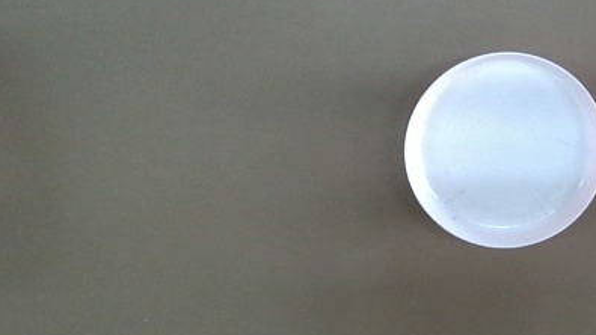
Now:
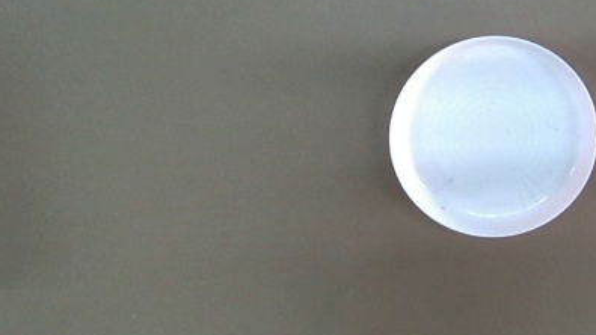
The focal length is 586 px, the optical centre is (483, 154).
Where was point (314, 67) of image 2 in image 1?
[333, 78]
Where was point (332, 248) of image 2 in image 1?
[344, 256]
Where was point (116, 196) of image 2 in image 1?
[135, 201]
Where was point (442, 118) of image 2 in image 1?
[456, 131]
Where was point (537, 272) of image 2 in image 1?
[545, 284]
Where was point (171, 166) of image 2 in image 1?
[190, 172]
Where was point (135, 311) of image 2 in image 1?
[146, 315]
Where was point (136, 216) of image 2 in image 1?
[153, 221]
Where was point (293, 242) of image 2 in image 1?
[306, 249]
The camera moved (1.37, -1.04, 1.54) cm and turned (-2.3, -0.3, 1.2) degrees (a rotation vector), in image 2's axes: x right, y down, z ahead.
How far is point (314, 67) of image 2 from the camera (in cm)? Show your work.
Same point in image 1: (333, 78)
Lens distortion: small
Corrected for the turn = (333, 78) rotated by (2.3, 0.3, -1.2) degrees = (334, 57)
Parallax in x = 334 − 314 = 20 px
Pixels from centre = 334 − 483 = -149 px
Depth = (focal length × move right − pixels from centre × move ahead) / parallax = (586 × 1.37 − (-149) × 1.54) / 20 = (802.82 − (-229.46)) / 20 = 1032.28 / 20 = 51.6 cm
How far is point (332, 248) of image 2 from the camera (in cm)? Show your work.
Same point in image 1: (344, 256)
Lens distortion: small
Corrected for the turn = (344, 256) rotated by (2.3, 0.3, -1.2) degrees = (350, 235)
Parallax in x = 350 − 332 = 18 px
Pixels from centre = 350 − 483 = -133 px
Depth = (focal length × move right − pixels from centre × move ahead) / parallax = (586 × 1.37 − (-133) × 1.54) / 18 = (802.82 − (-204.82)) / 18 = 1007.64 / 18 = 56.0 cm
